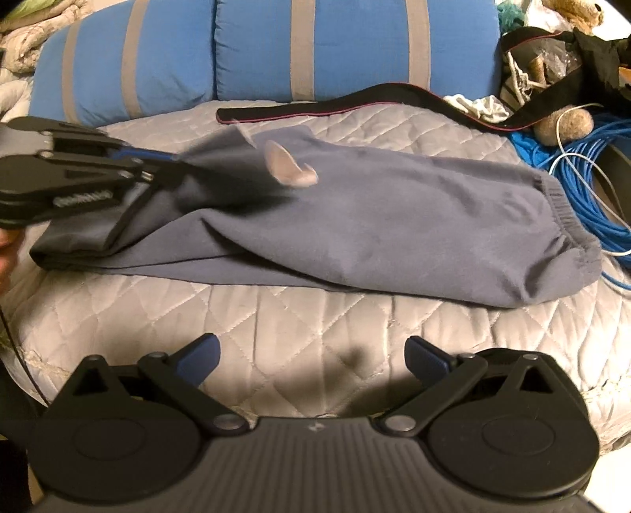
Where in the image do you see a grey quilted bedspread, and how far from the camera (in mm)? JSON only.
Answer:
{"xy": [315, 323], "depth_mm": 199}

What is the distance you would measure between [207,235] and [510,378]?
0.215 metres

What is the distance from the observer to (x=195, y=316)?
0.660ft

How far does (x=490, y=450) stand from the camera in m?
0.042

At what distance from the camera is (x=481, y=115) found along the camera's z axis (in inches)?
16.56

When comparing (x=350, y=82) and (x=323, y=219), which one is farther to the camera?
(x=350, y=82)

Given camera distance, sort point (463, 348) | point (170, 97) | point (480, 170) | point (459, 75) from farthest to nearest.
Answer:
point (170, 97) > point (459, 75) > point (480, 170) > point (463, 348)

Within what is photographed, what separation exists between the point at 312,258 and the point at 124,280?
16.7 cm

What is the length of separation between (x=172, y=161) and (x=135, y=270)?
0.105m

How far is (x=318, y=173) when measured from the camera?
0.295 meters

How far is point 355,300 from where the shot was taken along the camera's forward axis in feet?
0.682

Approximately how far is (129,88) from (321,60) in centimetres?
41.9

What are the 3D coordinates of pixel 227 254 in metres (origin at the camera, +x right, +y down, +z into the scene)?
(-0.068, -0.011, 0.225)

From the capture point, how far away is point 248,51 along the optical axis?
1.439ft

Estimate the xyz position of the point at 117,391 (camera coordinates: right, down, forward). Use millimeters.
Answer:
(-51, 32, 59)

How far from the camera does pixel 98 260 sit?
0.725 ft

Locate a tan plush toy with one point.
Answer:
(568, 124)

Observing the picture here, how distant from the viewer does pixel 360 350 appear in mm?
187

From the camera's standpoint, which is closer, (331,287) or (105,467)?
(105,467)
